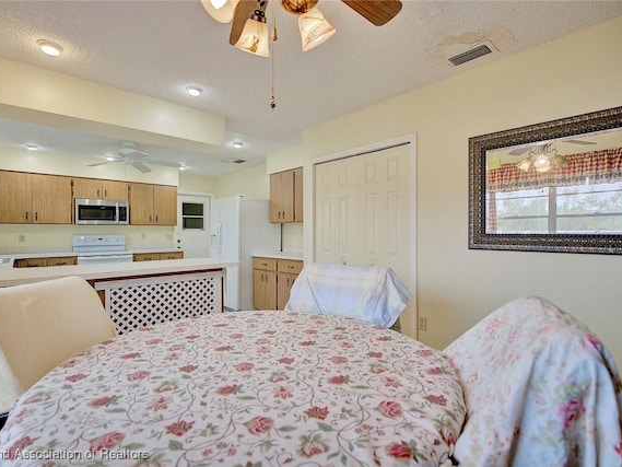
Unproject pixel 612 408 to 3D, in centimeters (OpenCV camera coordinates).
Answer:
(50, 29, 53)

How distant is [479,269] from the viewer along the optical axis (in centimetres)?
234

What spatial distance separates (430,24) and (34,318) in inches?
92.7

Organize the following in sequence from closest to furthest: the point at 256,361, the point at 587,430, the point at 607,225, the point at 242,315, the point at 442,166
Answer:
the point at 587,430, the point at 256,361, the point at 242,315, the point at 607,225, the point at 442,166

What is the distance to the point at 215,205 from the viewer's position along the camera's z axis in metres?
4.93

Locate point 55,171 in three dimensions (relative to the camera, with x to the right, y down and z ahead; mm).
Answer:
(-3806, -924, 4430)

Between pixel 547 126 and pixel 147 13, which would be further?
pixel 547 126

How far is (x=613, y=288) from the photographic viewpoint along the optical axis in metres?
1.84

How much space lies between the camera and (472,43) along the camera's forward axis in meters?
2.02

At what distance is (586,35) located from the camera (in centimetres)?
192

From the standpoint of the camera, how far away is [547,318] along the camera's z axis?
27.3 inches

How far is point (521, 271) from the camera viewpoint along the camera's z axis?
7.11 ft

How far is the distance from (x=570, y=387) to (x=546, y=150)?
2022 millimetres

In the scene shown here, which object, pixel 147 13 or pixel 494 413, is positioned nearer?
pixel 494 413

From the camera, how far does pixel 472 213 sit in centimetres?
236

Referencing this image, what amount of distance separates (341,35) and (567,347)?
1945 millimetres

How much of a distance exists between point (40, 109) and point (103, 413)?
248cm

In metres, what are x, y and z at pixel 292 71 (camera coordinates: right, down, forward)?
(-0.14, -1.20, 2.29)

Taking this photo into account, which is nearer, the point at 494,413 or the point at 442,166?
the point at 494,413

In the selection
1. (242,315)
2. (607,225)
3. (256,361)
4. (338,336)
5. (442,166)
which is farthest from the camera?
(442,166)

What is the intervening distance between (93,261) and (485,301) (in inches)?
197

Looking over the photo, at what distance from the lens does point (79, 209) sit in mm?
4566

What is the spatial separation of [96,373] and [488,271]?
7.85ft
